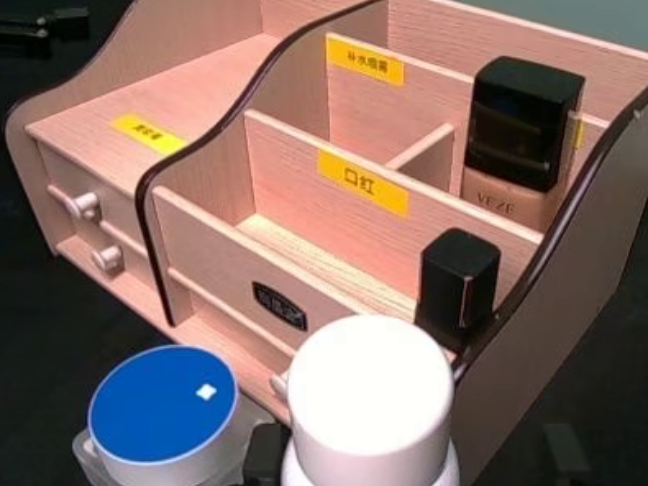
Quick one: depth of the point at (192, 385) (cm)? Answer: 24.5 centimeters
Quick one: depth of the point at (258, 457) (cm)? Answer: 15.2 centimeters
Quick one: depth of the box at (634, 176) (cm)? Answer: 26.7 centimeters
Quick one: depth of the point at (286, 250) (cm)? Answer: 32.3 centimeters
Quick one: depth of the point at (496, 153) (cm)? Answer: 24.9 centimeters
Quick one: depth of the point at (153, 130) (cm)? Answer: 34.2 centimeters
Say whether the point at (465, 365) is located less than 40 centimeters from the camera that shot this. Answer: yes
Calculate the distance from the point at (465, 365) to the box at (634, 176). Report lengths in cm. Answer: 13.3 centimeters
